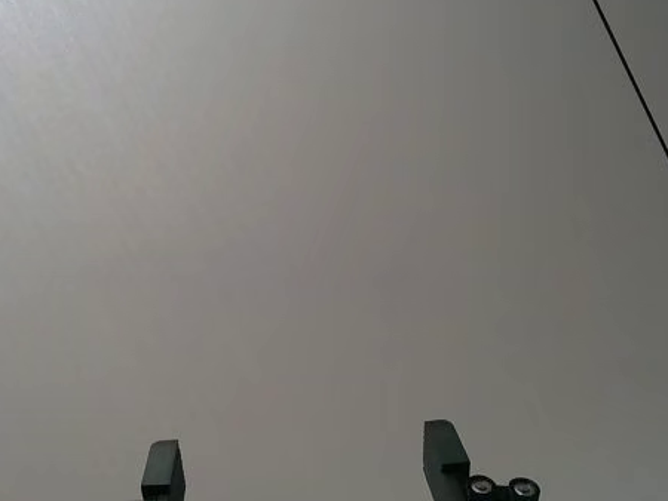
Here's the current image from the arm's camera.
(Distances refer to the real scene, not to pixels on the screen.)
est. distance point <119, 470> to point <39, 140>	23 cm.
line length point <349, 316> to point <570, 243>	21 cm.
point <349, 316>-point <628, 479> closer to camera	Point <349, 316>.
